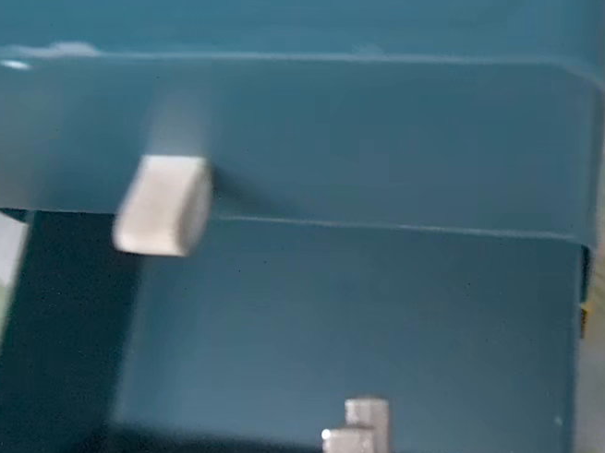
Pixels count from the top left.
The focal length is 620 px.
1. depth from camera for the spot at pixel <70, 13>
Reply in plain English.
The spot at pixel <70, 13> appears at a camera distance of 0.122 m.
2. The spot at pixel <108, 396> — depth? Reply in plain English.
The z-distance from the camera to the spot at pixel <108, 396> is 0.263 m.
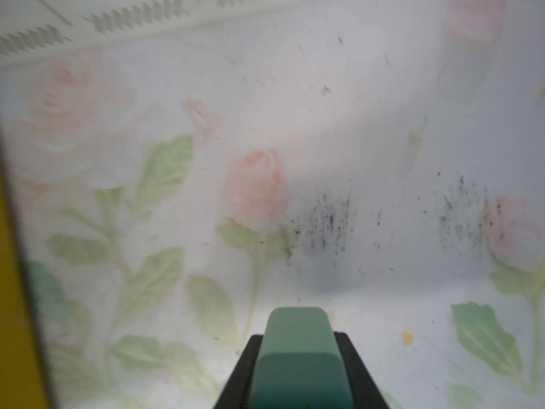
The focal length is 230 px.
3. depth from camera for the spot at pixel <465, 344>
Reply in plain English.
The spot at pixel <465, 344> appears at a camera distance of 0.129 m.
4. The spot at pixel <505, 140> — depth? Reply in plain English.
The z-distance from the camera to the spot at pixel <505, 140> is 0.133 m.
